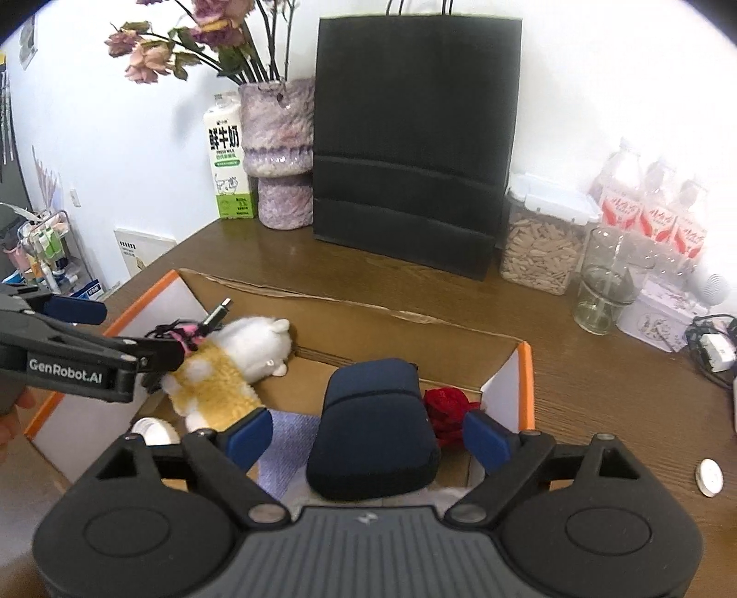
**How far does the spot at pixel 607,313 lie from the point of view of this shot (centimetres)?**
34 centimeters

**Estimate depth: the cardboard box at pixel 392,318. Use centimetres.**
26 centimeters

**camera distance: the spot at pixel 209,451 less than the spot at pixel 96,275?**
yes

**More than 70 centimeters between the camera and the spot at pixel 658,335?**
no

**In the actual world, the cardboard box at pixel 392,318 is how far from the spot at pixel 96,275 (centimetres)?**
180 centimeters

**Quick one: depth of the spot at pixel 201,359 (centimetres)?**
24 centimeters

